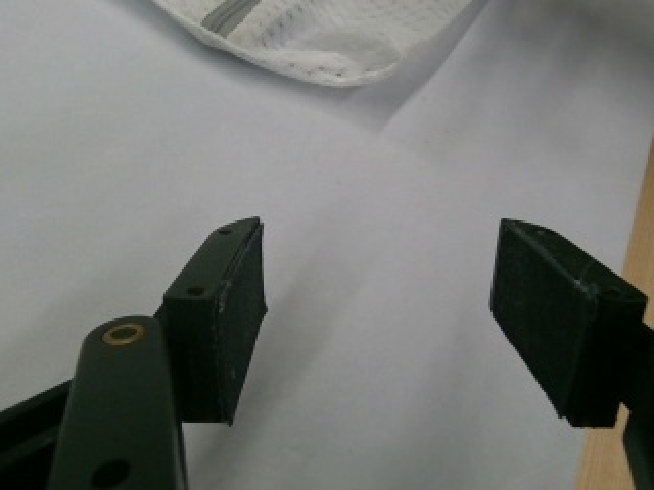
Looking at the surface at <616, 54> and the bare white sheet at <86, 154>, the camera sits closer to the bare white sheet at <86, 154>.
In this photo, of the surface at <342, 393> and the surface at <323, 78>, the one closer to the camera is the surface at <342, 393>.
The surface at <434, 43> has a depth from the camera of 21.7 centimeters.
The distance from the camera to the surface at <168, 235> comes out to 14.6 centimeters.
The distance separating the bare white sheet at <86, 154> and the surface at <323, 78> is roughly 9.2 centimeters.
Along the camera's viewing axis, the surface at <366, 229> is 16.5 centimeters out.
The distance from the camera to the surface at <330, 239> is 16.0 centimeters.
